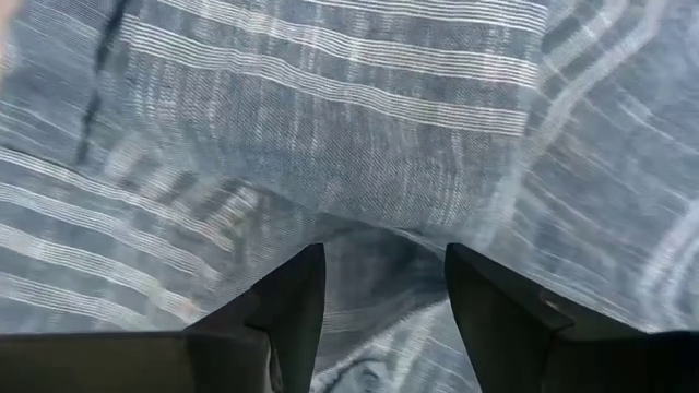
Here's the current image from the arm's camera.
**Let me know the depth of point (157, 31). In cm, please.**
roughly 10.8 cm

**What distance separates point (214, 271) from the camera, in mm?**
roughly 133 mm

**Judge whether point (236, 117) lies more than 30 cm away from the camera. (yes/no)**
no

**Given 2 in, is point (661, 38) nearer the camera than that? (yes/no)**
no

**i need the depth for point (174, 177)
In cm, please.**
roughly 13.3 cm

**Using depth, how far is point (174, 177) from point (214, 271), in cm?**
roughly 3.9 cm

